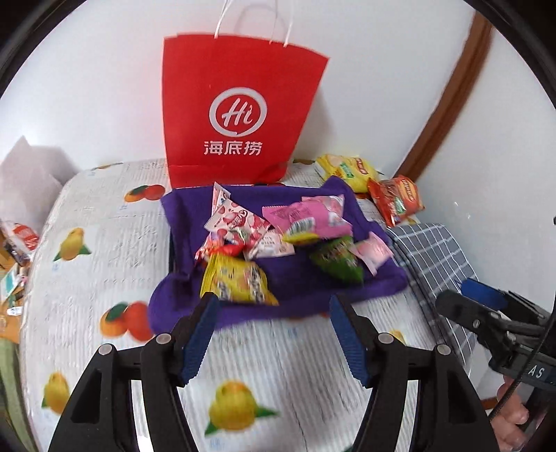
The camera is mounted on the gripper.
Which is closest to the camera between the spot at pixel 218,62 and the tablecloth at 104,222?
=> The spot at pixel 218,62
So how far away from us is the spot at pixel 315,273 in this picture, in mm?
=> Around 308 mm
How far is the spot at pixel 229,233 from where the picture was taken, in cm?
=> Around 28.0 cm
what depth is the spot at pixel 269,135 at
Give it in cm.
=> Around 31.5 cm
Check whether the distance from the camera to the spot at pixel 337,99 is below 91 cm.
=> Yes
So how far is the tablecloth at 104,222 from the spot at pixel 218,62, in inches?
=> Around 11.9 in
